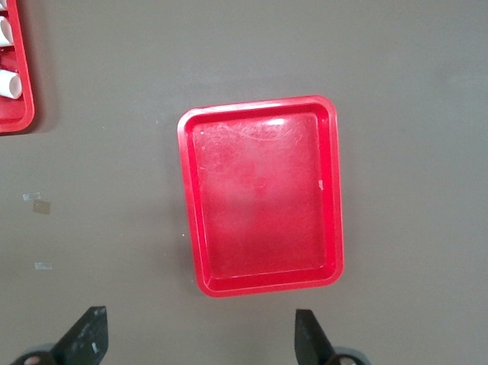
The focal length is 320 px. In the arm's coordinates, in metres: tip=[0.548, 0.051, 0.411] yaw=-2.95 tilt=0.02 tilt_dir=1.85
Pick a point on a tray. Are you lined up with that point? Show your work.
Tray: at (260, 160)
Spot straight below the gripper: (216, 202)
Error right in the image ≈ 0.078 m
Error up in the image ≈ 0.072 m
Image right, in the arm's axes = (cos(yaw), sin(yaw)) = (cos(-2.95), sin(-2.95)) = (-0.982, -0.190)
Image up, in the arm's axes = (-sin(yaw), cos(yaw)) = (0.190, -0.982)
Move = error right × image right + error up × image up = 0.078 × (-0.982, -0.190) + 0.072 × (0.190, -0.982) = (-0.063, -0.086) m
New position = tip + move = (0.548, 0.051) + (-0.063, -0.086) = (0.485, -0.035) m
Distance to move = √((-0.063)² + (-0.086)²) = 0.107 m
Lined up (within 0.02 m)? 0.107 ≥ 0.02, so no
